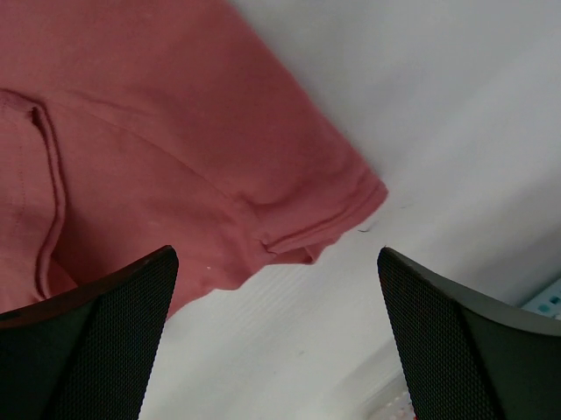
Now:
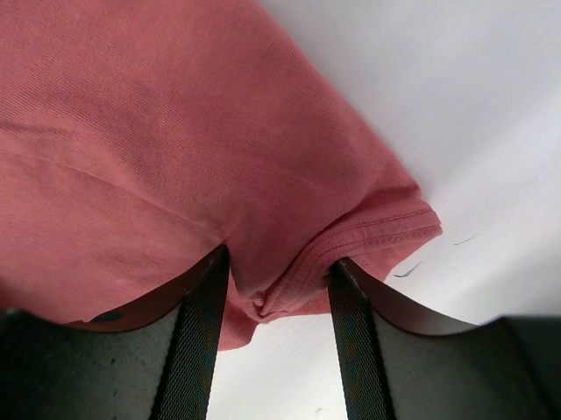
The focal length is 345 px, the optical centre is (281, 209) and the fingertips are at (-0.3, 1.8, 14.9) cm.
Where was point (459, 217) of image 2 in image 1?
[404, 189]
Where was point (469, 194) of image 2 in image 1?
[408, 171]
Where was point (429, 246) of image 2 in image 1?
[382, 210]
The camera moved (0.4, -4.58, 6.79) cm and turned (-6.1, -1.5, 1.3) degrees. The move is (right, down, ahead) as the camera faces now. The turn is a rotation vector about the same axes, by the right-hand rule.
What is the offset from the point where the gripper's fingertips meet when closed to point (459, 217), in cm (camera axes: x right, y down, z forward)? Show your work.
Match in image 1: (404, 189)
Lens distortion: small
With the camera's turn undone = (404, 189) rotated by (6.1, 1.5, -1.3) degrees = (415, 148)
Disparity in y = 148 − 217 = -69 px
Pixels from centre = 148 − 209 = -61 px
Depth = (focal length × move down − pixels from centre × move ahead) / disparity = (345 × (-4.58) − (-61) × 6.79) / (-69) = (-1580.1 − (-414.19)) / (-69) = -1165.91 / (-69) = 16.9 cm
Right of the camera = (x − centre x) × depth / focal length = (459 − 281) × 16.9 / 345 = 8.7 cm
Down from the camera = (y − centre y) × depth / focal length = (217 − 209) × 16.9 / 345 = 0.4 cm
From the fingertips = (right, down, depth) − fingertips = (8.7, 0.4, 16.9) − (-0.3, 1.8, 14.9) = (9.0, -1.4, 2.0) cm
Between the fingers? no
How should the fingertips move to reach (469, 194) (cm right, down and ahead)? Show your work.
Match in image 1: (408, 171)
Lens distortion: small
With the camera's turn undone = (408, 171) rotated by (6.1, 1.5, -1.3) degrees = (419, 130)
Disparity in y = 130 − 194 = -64 px
Pixels from centre = 130 − 209 = -79 px
Depth = (focal length × move down − pixels from centre × move ahead) / disparity = (345 × (-4.58) − (-79) × 6.79) / (-64) = (-1580.1 − (-536.41)) / (-64) = -1043.69 / (-64) = 16.3 cm
Right of the camera = (x − centre x) × depth / focal length = (469 − 281) × 16.3 / 345 = 8.9 cm
Down from the camera = (y − centre y) × depth / focal length = (194 − 209) × 16.3 / 345 = -0.7 cm
From the fingertips = (right, down, depth) − fingertips = (8.9, -0.7, 16.3) − (-0.3, 1.8, 14.9) = (9.2, -2.5, 1.4) cm
Between the fingers? no
